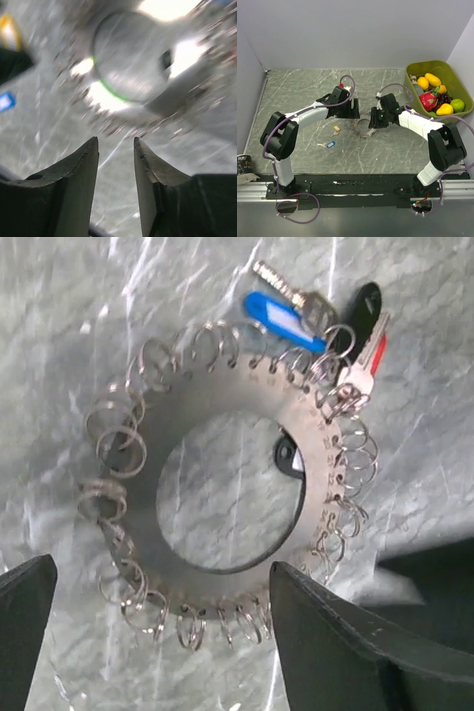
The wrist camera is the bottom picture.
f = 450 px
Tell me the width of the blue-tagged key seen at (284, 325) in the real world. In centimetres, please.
1.7

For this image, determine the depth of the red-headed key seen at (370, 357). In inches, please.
9.6

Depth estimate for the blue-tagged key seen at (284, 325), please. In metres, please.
0.221

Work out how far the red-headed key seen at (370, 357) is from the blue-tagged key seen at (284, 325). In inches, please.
2.3

